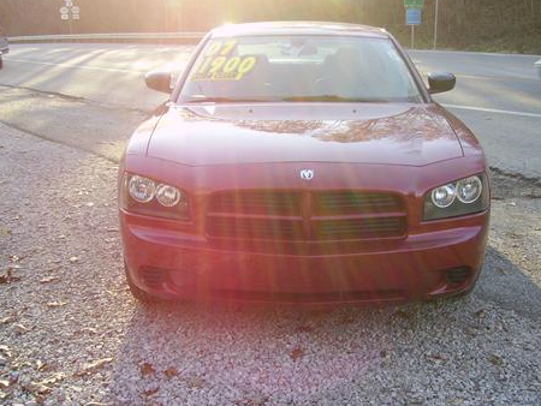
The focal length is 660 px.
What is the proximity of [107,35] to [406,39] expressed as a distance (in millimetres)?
20297

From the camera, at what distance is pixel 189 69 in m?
4.77

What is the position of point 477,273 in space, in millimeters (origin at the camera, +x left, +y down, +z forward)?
(-1053, 357, 3316)

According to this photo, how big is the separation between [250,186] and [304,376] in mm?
907

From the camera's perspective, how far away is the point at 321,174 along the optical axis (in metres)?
3.09

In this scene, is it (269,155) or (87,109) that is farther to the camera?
(87,109)

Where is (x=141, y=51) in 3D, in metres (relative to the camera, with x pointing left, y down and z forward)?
(5.77, -6.80, 29.61)

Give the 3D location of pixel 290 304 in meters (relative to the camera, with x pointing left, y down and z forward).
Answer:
(-0.09, 0.48, 3.13)

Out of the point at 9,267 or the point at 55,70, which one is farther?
the point at 55,70

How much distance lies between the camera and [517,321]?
136 inches

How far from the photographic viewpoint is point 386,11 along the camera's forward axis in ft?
126

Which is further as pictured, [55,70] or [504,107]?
[55,70]

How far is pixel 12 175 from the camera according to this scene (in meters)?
7.31

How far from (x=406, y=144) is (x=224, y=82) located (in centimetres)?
162

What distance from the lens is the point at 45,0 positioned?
210 feet

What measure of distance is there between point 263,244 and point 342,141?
73 cm

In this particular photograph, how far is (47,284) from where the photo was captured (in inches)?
167

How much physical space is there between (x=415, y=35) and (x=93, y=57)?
16.1 meters

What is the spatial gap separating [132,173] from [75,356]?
0.95m

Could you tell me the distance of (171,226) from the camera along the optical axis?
3.18 m

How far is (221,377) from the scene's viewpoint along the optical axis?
3034mm

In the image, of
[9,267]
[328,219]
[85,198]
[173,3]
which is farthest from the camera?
[173,3]

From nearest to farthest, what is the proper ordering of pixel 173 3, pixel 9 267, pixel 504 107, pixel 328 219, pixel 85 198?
pixel 328 219 < pixel 9 267 < pixel 85 198 < pixel 504 107 < pixel 173 3
